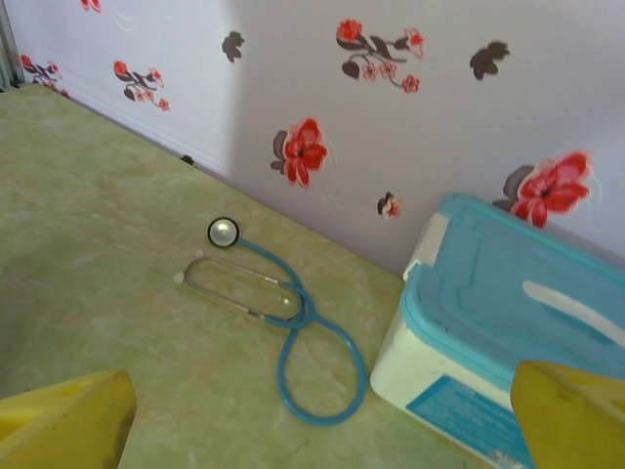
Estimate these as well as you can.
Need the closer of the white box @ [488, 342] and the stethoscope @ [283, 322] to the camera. I'd say the white box.
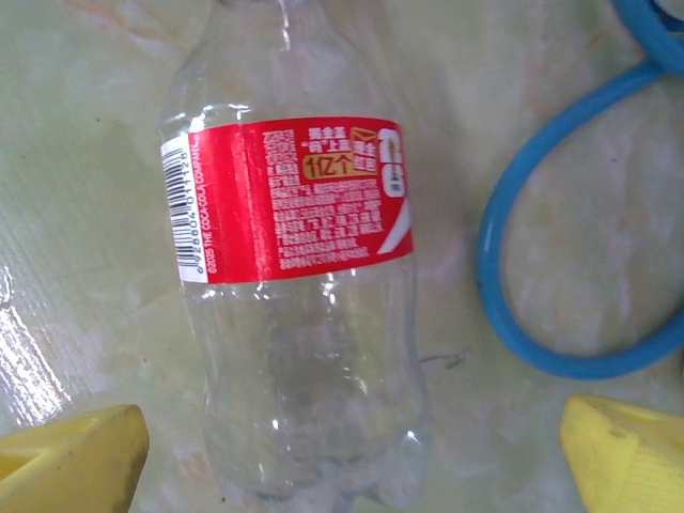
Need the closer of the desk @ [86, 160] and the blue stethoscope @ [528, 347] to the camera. I'd say the desk.
